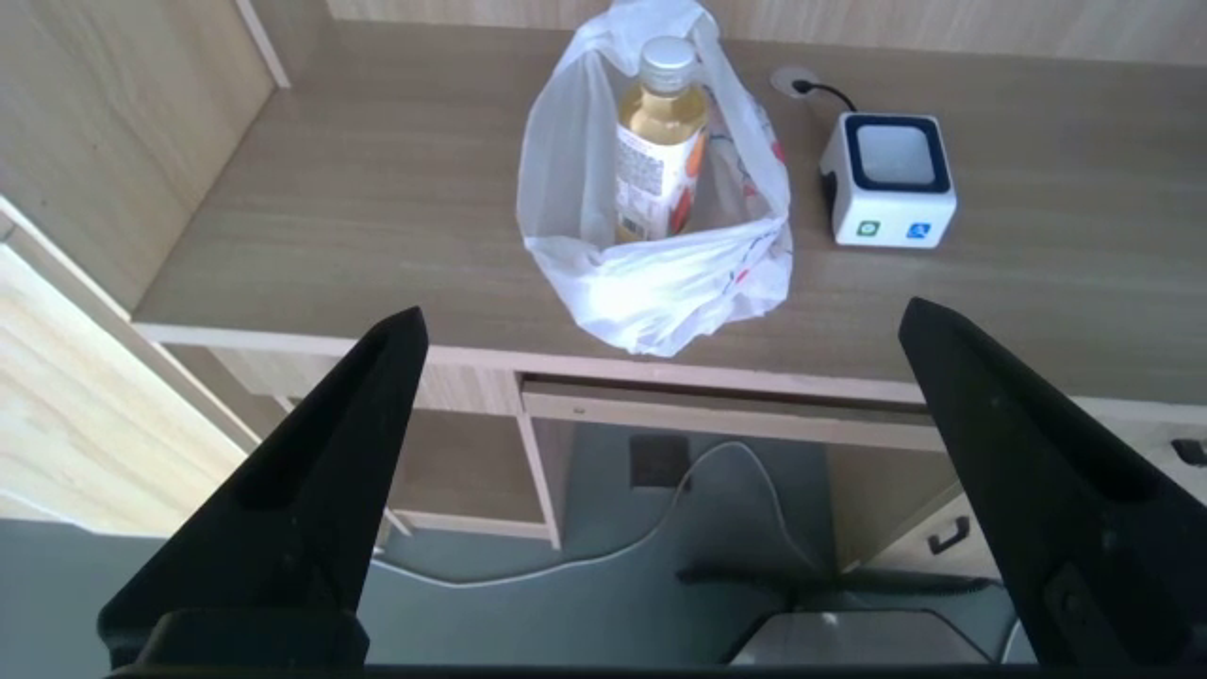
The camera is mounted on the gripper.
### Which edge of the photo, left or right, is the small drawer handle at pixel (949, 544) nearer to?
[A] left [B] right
B

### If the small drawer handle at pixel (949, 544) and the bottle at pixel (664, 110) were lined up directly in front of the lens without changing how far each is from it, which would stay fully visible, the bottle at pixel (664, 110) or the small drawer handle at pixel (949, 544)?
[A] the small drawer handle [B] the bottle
B

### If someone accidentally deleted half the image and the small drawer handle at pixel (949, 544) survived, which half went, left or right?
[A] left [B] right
A

